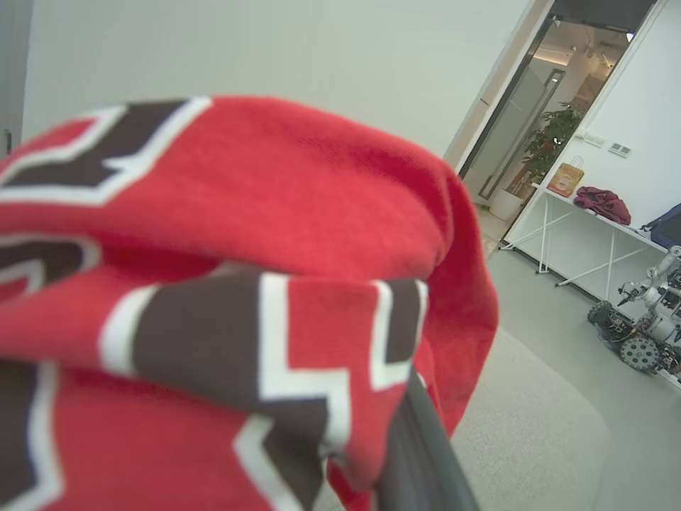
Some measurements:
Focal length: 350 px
> What's the as-the-crow-flies distance from the point at (545, 311) to the point at (553, 311)? [m]
approximately 0.08 meters
> Estimate depth: the point at (491, 204). [m]
approximately 4.64 meters
> i need the depth for the point at (577, 302)
[m]
approximately 3.02 meters
> So which is further, the point at (604, 43) or the point at (545, 311)?
the point at (604, 43)
> Estimate depth: the point at (565, 301). [m]
approximately 2.93 meters
> what is distance of the point at (553, 311) to the camera
[m]
approximately 2.55 meters
